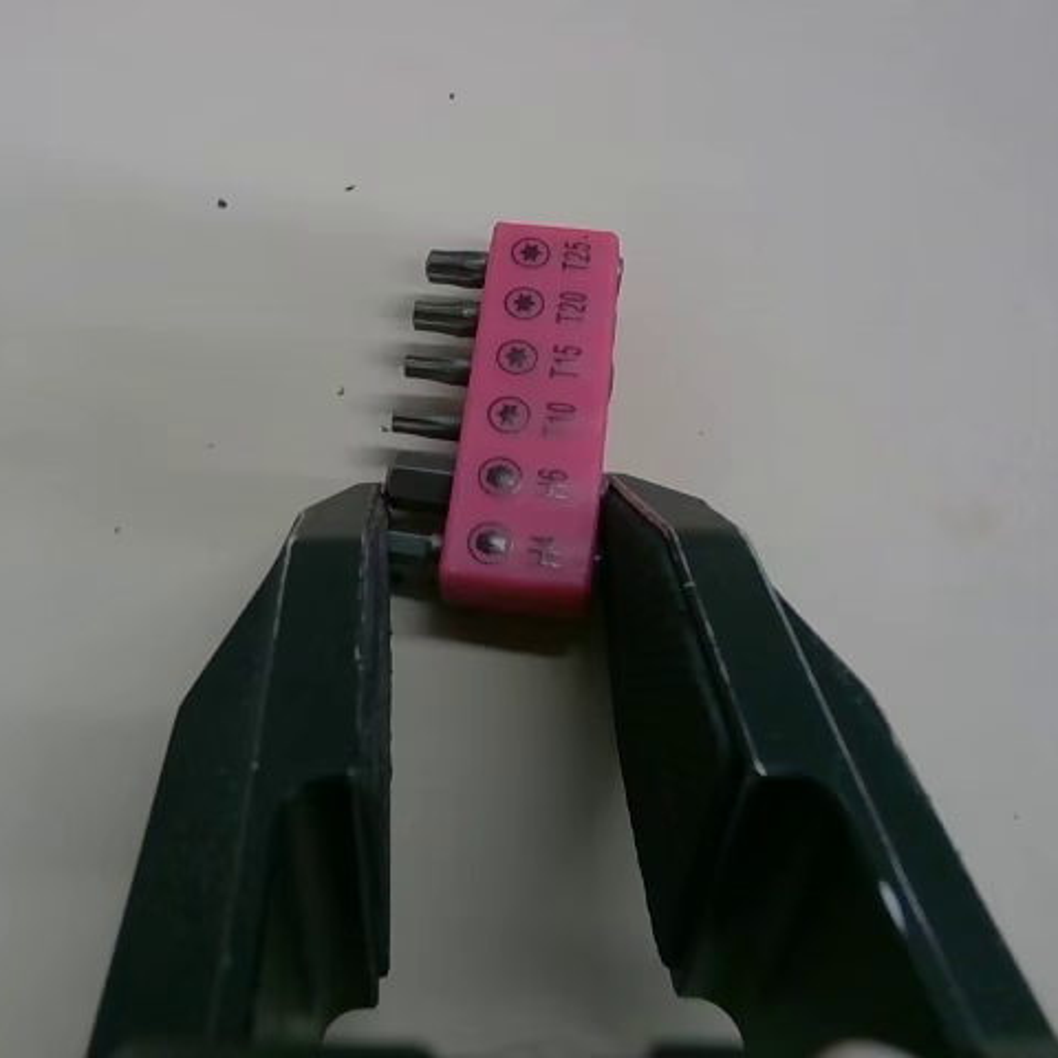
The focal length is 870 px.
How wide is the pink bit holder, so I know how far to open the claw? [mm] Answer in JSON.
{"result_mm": 15}
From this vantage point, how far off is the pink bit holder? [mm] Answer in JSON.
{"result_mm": 94}
